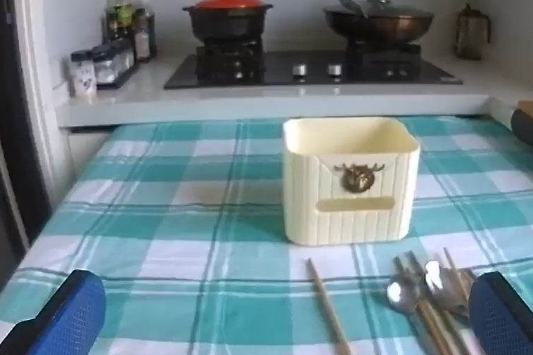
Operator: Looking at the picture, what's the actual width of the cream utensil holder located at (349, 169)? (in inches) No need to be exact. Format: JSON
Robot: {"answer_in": 6}
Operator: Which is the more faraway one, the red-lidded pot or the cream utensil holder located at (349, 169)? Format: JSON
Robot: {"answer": "red-lidded pot"}
